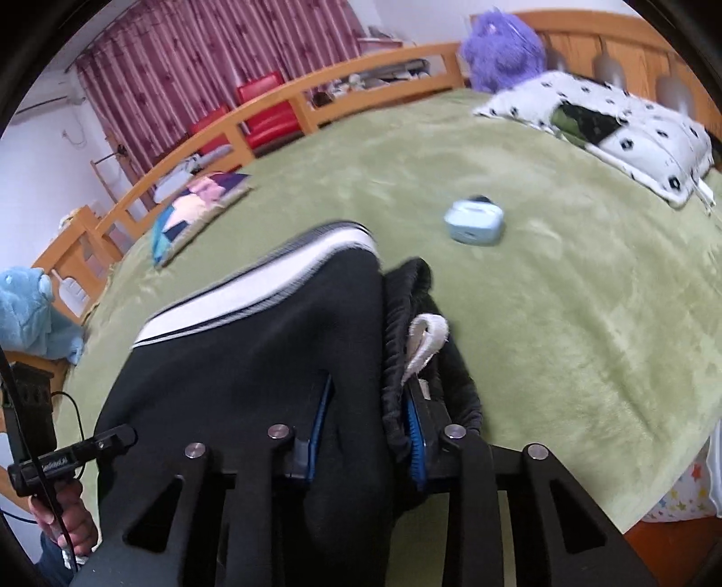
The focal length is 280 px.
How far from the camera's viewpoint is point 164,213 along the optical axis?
62.8 cm

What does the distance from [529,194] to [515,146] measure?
208 millimetres

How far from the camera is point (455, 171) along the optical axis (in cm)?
40.2

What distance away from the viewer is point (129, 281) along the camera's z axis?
70.0 centimetres

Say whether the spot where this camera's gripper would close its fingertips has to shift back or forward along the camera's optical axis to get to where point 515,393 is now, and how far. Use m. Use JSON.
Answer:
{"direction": "forward", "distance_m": 0.038}

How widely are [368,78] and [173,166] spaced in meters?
1.410

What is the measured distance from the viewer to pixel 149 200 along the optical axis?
1.912 metres

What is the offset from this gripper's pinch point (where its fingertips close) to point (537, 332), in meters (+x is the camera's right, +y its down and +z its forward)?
(0.133, -0.016, 0.059)

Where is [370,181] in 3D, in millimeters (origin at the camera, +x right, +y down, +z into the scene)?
(6, -223, 461)

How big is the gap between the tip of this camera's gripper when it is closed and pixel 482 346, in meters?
0.113

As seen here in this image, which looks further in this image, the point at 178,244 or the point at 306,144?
the point at 306,144

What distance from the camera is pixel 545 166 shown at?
343mm

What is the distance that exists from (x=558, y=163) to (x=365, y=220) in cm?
35.0

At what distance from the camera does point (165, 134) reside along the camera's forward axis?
5.100ft

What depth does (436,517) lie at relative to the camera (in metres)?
0.133

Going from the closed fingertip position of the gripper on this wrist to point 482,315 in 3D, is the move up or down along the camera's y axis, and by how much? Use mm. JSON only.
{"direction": "up", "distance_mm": 30}

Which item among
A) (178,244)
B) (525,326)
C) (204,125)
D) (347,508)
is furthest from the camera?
(204,125)

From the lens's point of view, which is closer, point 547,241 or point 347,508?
point 347,508

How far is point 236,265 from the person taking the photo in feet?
1.403

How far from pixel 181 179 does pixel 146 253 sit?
1.143 metres

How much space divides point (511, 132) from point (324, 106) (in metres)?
0.731

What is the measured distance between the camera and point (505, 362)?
0.603 ft

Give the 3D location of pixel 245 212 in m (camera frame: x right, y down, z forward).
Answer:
(-0.289, -0.224, 0.591)

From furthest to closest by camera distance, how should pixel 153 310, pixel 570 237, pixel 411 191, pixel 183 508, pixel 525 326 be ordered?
pixel 153 310 → pixel 411 191 → pixel 570 237 → pixel 525 326 → pixel 183 508

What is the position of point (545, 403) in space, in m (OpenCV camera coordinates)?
(0.122, 0.066, 0.153)

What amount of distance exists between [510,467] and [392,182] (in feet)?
1.470

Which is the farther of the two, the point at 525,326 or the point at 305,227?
the point at 305,227
